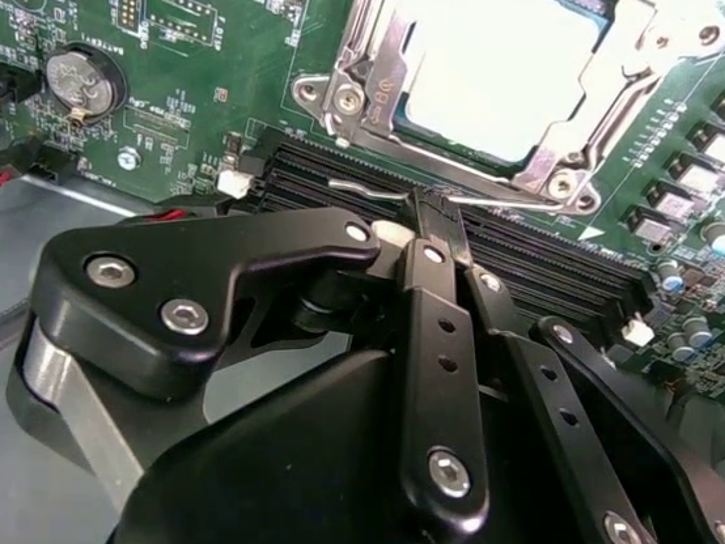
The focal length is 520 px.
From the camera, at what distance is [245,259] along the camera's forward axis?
3.59 inches

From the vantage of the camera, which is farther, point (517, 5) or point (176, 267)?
point (517, 5)

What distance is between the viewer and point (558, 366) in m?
0.098

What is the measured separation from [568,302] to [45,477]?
0.165 meters

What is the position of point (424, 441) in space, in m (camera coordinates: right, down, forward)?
(0.008, 0.022, 0.069)

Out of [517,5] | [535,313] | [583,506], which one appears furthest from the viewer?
[535,313]

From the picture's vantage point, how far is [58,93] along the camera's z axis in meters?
0.161

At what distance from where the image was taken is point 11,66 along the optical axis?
0.163m

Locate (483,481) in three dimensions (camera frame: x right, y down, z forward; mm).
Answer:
(16, 27, 67)

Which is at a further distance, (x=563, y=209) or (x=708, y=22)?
(x=563, y=209)

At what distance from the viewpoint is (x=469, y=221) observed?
0.562 feet

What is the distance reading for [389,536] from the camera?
0.062 meters

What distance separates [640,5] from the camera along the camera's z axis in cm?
12.0

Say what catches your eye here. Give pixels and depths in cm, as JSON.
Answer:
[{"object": "cpu cover", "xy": [374, 62], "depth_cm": 13.9}, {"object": "seated cpu", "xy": [503, 62], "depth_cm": 13.2}, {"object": "thin locking lever", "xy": [346, 185], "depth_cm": 16.7}]

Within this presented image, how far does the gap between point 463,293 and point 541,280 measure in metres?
0.071

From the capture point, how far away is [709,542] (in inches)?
2.96

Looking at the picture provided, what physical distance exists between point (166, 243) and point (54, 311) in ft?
0.065

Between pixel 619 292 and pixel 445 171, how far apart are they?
0.078 meters
